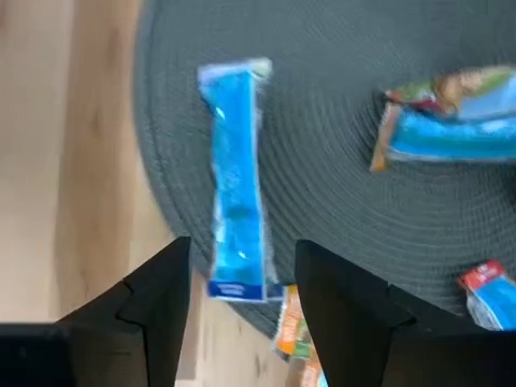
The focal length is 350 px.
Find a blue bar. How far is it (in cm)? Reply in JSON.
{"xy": [235, 176], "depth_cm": 18.9}
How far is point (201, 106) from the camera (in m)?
0.212
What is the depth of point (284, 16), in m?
0.217
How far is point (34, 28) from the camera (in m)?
0.208
